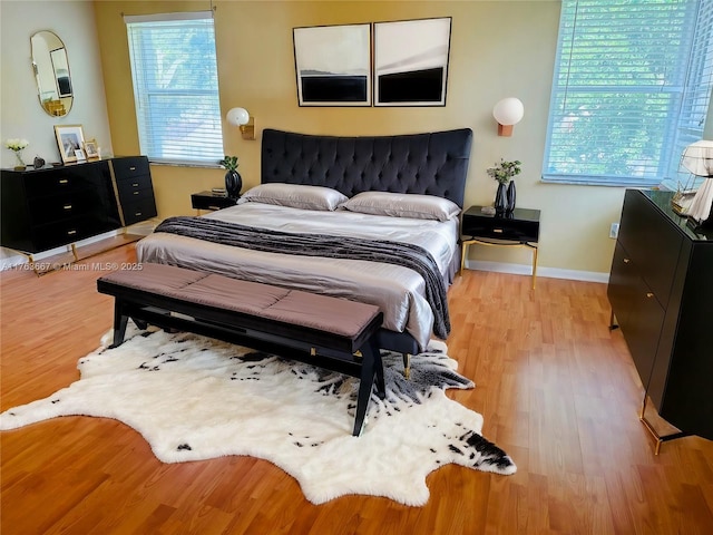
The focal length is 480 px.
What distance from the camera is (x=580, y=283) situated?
153 inches

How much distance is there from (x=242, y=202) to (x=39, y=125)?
196 centimetres

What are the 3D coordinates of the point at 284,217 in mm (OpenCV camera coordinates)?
(-529, -365, 3570)

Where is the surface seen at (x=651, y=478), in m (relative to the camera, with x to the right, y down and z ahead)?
(1.13, 0.81, 1.85)

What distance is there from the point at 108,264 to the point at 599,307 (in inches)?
160

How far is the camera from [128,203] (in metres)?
4.82

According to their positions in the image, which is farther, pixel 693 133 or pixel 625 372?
pixel 693 133

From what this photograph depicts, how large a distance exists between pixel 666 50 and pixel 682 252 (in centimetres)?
227

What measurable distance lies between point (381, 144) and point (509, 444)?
2763mm

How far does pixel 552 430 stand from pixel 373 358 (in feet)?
2.76

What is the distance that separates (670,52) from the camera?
3.34m

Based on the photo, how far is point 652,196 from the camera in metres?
2.52

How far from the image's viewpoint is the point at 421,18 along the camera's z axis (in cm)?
380

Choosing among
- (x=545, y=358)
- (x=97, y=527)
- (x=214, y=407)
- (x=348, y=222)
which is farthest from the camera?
(x=348, y=222)

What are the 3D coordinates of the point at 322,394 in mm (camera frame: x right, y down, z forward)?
(-166, 617, 2365)

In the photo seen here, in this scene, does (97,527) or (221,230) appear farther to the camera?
(221,230)

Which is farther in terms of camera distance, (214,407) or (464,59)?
(464,59)

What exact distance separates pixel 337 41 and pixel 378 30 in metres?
0.37

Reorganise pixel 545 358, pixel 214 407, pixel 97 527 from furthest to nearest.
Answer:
pixel 545 358
pixel 214 407
pixel 97 527

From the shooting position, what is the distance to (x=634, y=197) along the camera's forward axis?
8.90 ft

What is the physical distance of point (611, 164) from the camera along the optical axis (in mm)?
3668

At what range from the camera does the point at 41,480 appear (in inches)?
73.2

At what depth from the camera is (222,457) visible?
196 cm
